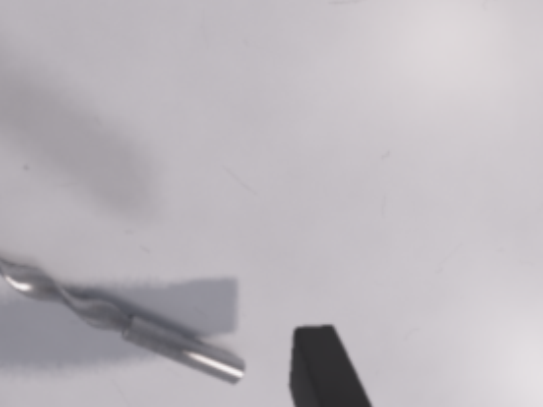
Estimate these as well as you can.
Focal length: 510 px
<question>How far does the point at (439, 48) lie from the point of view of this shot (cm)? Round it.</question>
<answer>The camera is 15 cm from the point at (439, 48).</answer>
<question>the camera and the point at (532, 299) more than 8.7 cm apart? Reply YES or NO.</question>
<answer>YES</answer>
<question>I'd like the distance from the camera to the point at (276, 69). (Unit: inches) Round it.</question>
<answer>Somewhere near 6 in.</answer>
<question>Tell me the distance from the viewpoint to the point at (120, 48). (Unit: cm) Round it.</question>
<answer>Somewhere near 13 cm.</answer>
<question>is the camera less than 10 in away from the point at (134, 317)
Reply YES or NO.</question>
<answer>YES</answer>
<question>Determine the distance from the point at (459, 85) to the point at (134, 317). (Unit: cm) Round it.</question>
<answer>Around 13 cm.</answer>
